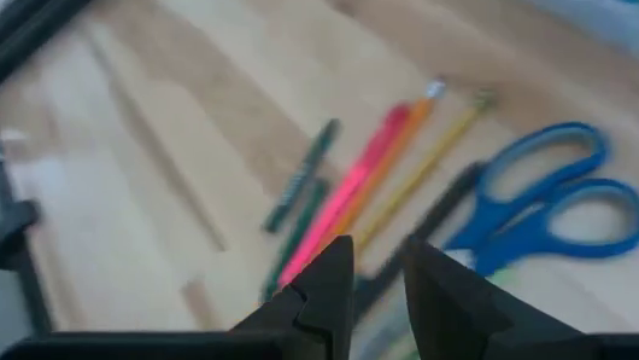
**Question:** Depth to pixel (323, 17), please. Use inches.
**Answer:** 12.5 inches

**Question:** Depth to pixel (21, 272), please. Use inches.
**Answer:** 13.2 inches

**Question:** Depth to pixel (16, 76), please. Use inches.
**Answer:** 18.3 inches

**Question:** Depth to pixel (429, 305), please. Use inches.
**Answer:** 3.2 inches

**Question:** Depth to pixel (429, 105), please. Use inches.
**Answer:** 9.9 inches

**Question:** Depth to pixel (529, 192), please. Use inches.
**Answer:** 7.8 inches

